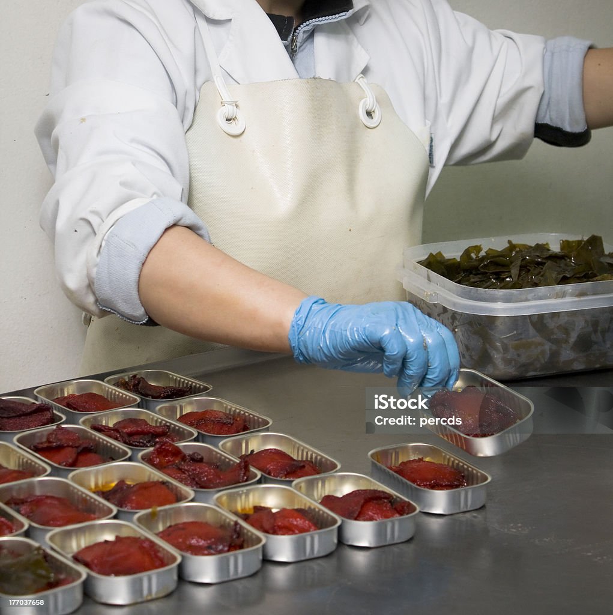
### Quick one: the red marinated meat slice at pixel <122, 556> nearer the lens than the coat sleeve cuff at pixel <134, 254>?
yes

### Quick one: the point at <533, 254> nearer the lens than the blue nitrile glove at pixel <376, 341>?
no

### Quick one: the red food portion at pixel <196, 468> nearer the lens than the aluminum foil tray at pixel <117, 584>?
no

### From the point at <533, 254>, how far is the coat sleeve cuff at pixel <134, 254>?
50.0 cm

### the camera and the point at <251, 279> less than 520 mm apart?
no

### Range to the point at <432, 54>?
174.0 cm

